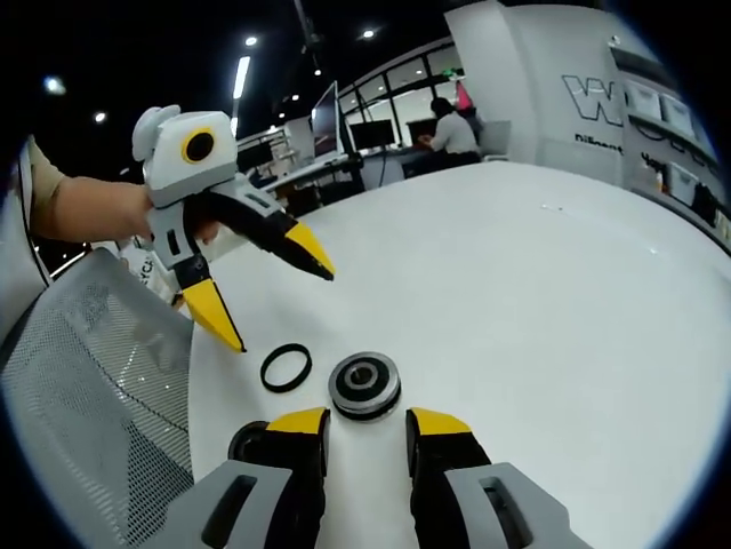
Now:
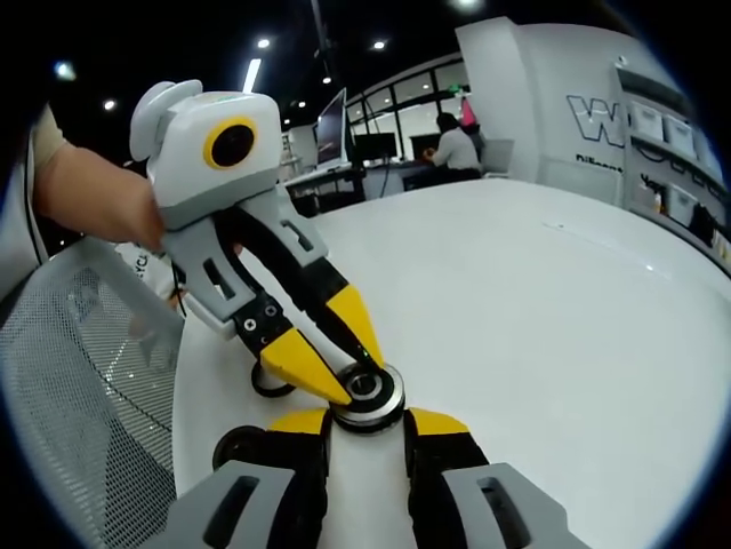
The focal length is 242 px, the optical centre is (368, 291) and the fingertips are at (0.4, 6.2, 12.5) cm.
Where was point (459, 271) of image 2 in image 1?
[456, 259]
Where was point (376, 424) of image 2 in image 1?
[374, 411]
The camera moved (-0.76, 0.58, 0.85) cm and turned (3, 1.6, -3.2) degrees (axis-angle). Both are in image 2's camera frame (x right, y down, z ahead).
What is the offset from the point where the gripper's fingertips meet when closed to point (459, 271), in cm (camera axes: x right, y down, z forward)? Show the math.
Same point in image 1: (456, 259)
Lens distortion: small
With the camera's turn undone = (456, 259) rotated by (-3, -1.6, 3.2) degrees = (449, 277)
Shift in x = 449 − 459 = -10 px
Pixels from centre = 449 − 368 = 81 px
Depth = (focal length × move right − pixels from centre × move ahead) ÷ shift = (242 × (-0.76) − 81 × 0.85) ÷ (-10) = (-183.92 − 68.85) ÷ (-10) = -252.77 ÷ (-10) = 25.3 cm
Right of the camera ≈ 10.1 cm
Down from the camera ≈ -2.1 cm
From the fingertips = (right, down, depth) − fingertips = (10.1, -2.1, 25.3) − (0.4, 6.2, 12.5) = (9.7, -8.3, 12.8) cm
Between the fingers? no
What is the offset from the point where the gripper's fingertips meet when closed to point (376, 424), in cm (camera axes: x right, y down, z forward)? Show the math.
Same point in image 1: (374, 411)
Lens distortion: large, but it has little effect on this depth
With the camera's turn undone = (374, 411) rotated by (-3, -1.6, 3.2) degrees = (360, 427)
Shift in x = 360 − 376 = -16 px
Pixels from centre = 360 − 368 = -8 px
Depth = (focal length × move right − pixels from centre × move ahead) ÷ shift = (242 × (-0.76) − (-8) × 0.85) ÷ (-16) = (-183.92 − (-6.8)) ÷ (-16) = -177.12 ÷ (-16) = 11.1 cm
Right of the camera ≈ 0.5 cm
Down from the camera ≈ 6.8 cm
From the fingertips = (right, down, depth) − fingertips = (0.5, 6.8, 11.1) − (0.4, 6.2, 12.5) = (0.1, 0.6, -1.4) cm
Between the fingers? yes
